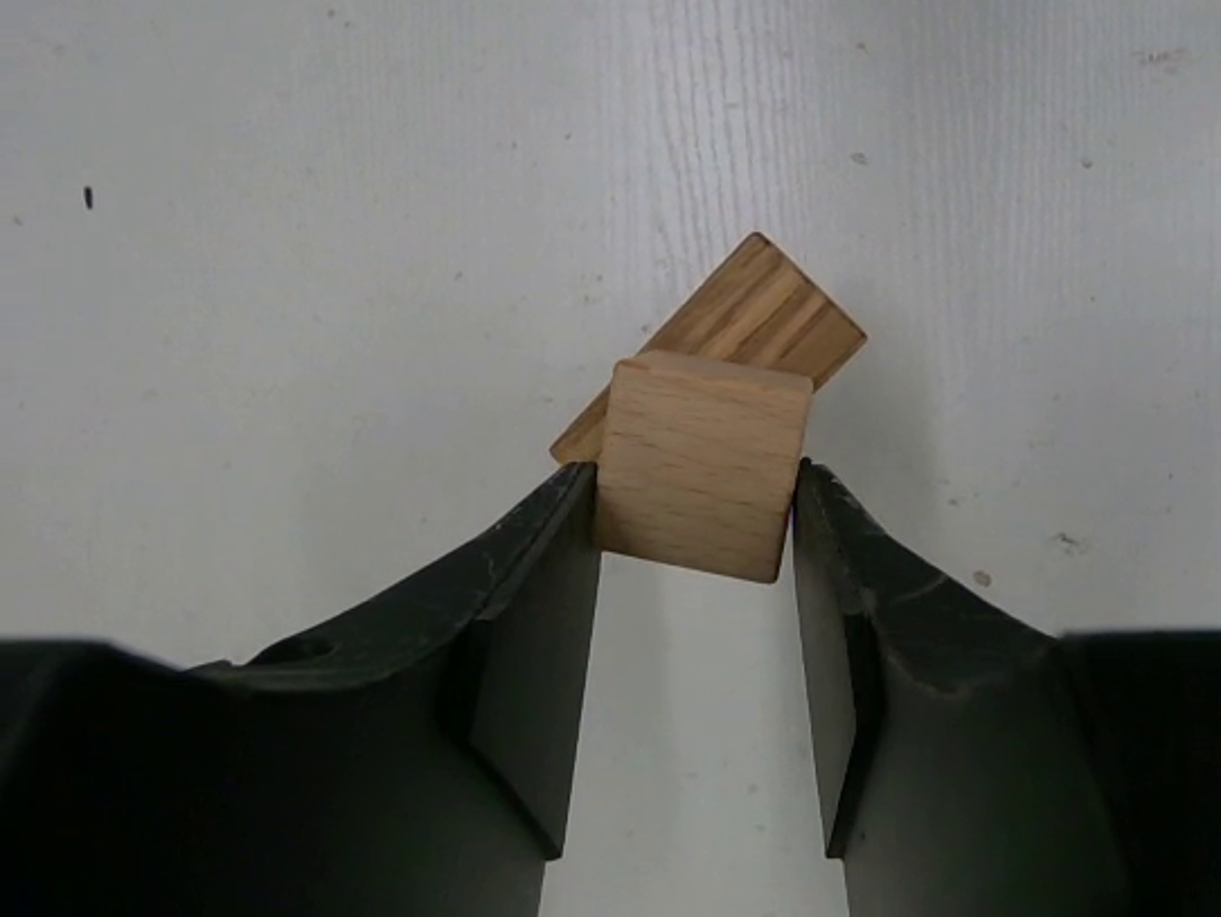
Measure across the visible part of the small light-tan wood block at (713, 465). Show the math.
Actual span: about 2.9 cm
Endpoints: (602, 445), (793, 481)
Span in the image = sqrt((793 - 602)^2 + (481 - 445)^2) = 194 px
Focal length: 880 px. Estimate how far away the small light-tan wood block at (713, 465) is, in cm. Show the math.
Depth = focal length * actual span / span in the image = 880 * 2.9 / 194 = 13.2 cm
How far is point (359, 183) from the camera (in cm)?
28.6
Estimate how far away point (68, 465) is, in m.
0.312
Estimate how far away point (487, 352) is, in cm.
28.3
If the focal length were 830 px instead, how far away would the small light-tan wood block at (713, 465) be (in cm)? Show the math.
Depth = focal length * actual span / span in the image = 830 * 2.9 / 194 = 12.4 cm
